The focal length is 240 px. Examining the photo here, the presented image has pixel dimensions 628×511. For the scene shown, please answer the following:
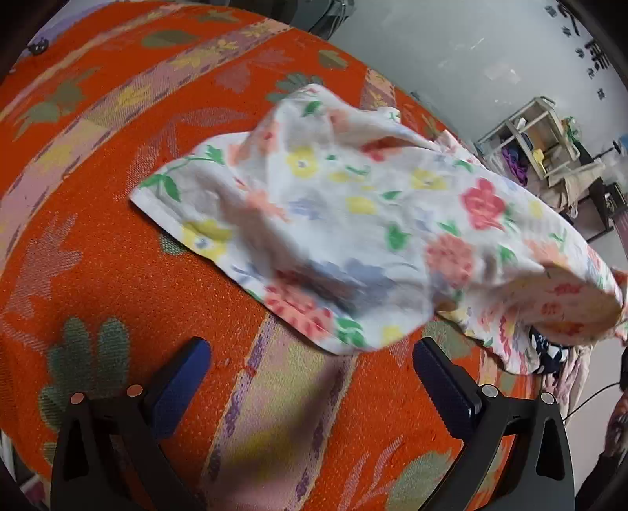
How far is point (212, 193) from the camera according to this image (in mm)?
115

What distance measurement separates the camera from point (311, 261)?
124mm

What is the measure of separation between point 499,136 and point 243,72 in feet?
4.13

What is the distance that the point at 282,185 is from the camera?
5.47 inches

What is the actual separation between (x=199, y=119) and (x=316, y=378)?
0.20m

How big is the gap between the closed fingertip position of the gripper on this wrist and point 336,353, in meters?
0.02

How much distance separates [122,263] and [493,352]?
34.1 centimetres

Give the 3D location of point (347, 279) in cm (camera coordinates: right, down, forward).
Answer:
(1.8, 0.6, 12.7)

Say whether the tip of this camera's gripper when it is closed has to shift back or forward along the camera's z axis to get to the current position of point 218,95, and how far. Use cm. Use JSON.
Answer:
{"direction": "forward", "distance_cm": 3.3}

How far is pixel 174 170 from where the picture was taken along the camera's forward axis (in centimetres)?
11.0

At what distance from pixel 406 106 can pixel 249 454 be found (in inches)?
18.73

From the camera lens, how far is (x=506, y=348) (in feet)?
0.71

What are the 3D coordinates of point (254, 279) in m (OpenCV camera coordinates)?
(-0.031, 0.006, 0.127)

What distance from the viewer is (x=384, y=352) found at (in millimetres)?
149

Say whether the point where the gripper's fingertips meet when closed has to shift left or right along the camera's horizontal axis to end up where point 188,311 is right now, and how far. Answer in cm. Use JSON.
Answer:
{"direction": "left", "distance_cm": 6.1}

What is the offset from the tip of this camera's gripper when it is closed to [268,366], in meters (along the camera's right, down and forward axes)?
(-0.023, 0.016, -0.015)

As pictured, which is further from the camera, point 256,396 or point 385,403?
point 385,403

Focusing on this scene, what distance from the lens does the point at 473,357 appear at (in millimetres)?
197

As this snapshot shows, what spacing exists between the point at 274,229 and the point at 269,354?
64mm

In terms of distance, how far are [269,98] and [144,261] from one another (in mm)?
184

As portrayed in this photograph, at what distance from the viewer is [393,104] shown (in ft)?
0.99

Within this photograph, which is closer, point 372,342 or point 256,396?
point 256,396

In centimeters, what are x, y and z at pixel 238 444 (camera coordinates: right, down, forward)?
(-3.7, 8.8, 9.3)

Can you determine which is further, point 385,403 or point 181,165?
point 385,403

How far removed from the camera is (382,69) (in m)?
0.82
